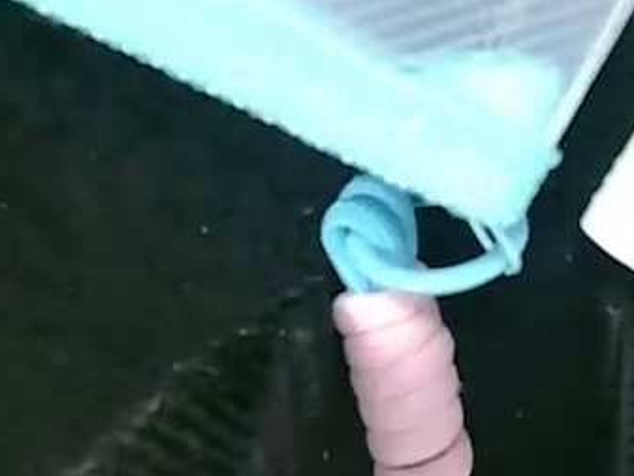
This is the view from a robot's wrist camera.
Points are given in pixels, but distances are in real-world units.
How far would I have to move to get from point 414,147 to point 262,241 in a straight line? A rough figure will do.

4 centimetres

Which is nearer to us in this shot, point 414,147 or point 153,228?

Closer: point 414,147

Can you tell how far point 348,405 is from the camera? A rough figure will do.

Depth: 13 centimetres.

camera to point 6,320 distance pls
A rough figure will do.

13 centimetres.

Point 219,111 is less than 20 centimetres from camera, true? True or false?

True

